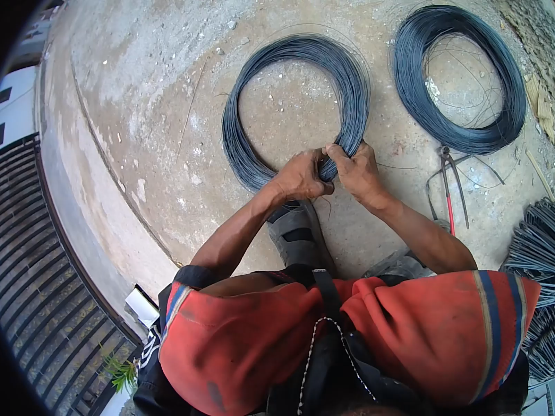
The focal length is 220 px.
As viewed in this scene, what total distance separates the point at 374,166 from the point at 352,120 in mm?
78

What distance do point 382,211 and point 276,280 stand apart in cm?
17.8

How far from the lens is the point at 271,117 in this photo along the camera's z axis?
1.388ft

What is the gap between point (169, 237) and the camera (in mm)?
673

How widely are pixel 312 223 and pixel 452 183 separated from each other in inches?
12.78

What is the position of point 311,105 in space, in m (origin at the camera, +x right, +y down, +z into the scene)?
(0.062, -0.205, 0.391)

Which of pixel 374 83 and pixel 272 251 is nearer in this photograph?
pixel 374 83

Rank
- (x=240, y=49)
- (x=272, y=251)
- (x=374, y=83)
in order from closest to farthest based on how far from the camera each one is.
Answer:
(x=374, y=83)
(x=240, y=49)
(x=272, y=251)

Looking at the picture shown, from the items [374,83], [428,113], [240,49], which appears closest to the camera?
[428,113]

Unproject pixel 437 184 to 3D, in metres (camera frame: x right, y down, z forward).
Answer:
(0.330, -0.050, 0.354)

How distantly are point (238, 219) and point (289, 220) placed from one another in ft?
0.463

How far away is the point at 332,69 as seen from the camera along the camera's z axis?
28.8 cm

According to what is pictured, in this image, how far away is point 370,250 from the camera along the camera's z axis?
17.96 inches

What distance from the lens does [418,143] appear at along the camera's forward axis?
0.342 m

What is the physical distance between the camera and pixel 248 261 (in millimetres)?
582

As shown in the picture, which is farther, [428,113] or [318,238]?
[318,238]

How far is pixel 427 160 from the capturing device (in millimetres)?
346

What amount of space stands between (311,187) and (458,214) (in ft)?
1.171

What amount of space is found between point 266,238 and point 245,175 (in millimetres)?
181

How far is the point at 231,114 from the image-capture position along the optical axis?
1.384 ft

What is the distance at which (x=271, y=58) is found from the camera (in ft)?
1.137

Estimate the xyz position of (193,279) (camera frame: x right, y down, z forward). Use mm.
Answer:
(-112, 92, 253)
